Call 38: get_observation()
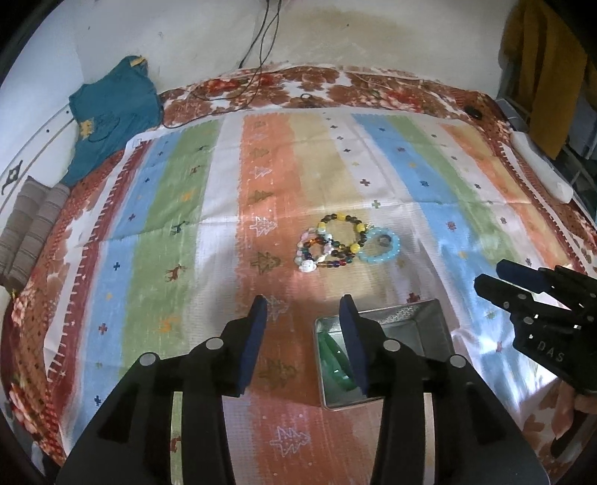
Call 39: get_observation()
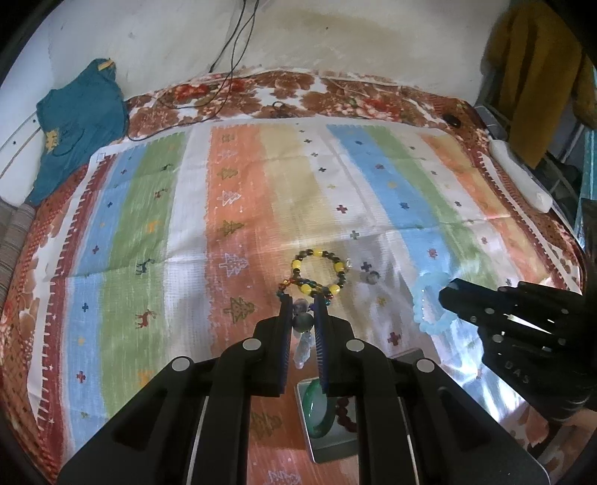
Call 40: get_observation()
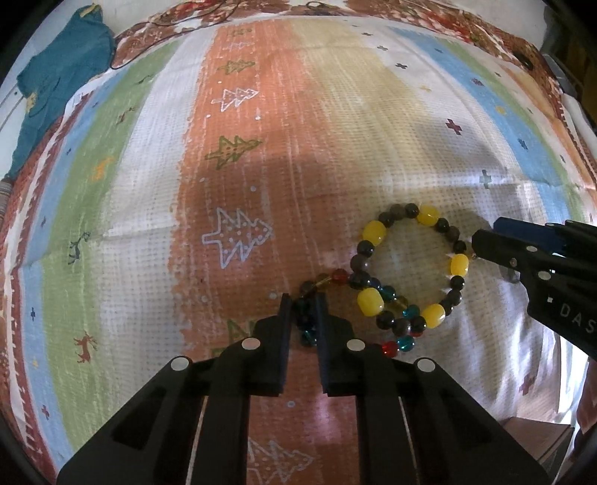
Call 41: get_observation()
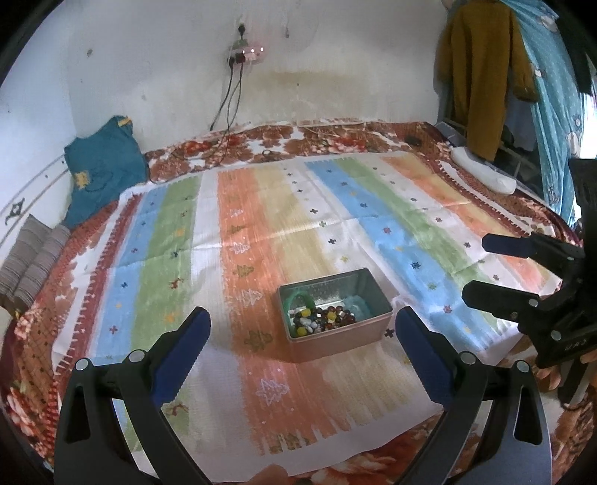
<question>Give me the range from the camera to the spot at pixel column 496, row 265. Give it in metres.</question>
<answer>0.413 m</answer>
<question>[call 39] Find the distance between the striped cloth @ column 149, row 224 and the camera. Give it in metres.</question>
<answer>0.333 m</answer>
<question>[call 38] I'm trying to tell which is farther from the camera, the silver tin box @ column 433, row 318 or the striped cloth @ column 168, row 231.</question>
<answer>the striped cloth</answer>
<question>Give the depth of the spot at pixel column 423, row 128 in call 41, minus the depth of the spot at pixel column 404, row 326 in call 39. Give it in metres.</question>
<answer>0.741 m</answer>
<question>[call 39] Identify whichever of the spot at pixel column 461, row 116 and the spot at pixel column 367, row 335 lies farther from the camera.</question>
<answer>the spot at pixel column 461, row 116</answer>
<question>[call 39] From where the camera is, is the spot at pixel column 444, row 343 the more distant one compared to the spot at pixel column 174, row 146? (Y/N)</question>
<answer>N</answer>
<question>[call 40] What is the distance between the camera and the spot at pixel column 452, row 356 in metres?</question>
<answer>0.103 m</answer>
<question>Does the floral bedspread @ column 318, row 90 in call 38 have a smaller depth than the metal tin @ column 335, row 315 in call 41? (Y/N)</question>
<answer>N</answer>
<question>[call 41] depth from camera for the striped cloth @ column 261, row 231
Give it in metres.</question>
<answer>0.506 m</answer>
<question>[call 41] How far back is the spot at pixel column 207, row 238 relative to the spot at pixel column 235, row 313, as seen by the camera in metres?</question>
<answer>0.141 m</answer>
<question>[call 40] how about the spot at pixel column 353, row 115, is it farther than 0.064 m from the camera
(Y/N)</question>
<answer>Y</answer>
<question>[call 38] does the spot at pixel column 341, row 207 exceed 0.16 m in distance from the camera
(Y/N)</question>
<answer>Y</answer>
